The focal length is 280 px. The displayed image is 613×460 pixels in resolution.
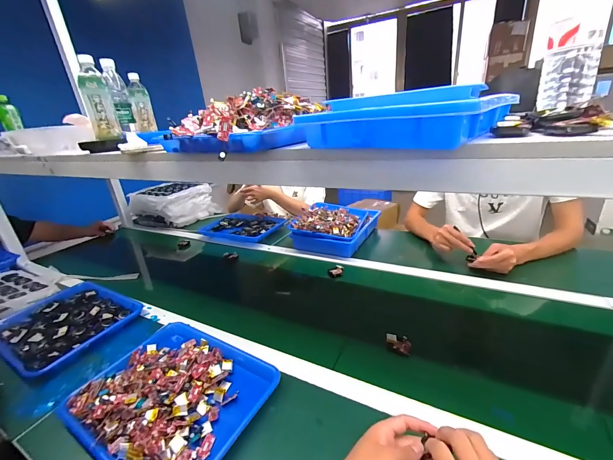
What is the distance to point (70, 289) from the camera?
82.3 centimetres

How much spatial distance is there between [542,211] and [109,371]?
1241 mm

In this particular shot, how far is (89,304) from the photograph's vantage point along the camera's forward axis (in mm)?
781

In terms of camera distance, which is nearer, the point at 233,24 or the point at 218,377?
the point at 218,377

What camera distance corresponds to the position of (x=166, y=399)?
0.47m

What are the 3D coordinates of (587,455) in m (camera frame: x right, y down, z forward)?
(0.387, 0.311, 0.390)

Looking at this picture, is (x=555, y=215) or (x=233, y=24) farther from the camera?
(x=233, y=24)

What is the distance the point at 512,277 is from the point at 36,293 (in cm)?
136.9

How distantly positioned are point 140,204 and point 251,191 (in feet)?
1.85

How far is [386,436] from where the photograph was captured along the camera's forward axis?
0.37m

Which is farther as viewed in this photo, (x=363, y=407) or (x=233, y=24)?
(x=233, y=24)

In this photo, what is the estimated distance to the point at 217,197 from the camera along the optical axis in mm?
1513

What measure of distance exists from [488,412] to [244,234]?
905 millimetres

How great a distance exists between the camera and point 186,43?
1.99 meters

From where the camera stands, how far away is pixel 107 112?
69.0 cm

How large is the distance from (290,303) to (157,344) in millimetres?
848

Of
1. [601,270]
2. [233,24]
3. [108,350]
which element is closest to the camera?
[108,350]

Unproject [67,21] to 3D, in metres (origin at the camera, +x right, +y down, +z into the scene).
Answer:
(-0.929, -0.810, 1.101)

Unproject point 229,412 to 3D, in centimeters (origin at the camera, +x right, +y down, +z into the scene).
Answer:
(-12.9, 30.7, 47.5)

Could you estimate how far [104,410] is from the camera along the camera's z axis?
474mm

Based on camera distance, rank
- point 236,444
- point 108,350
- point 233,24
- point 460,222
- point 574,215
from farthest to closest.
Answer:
1. point 233,24
2. point 460,222
3. point 574,215
4. point 108,350
5. point 236,444

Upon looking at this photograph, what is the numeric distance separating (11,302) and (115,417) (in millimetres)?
591

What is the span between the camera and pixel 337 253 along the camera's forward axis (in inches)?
37.34
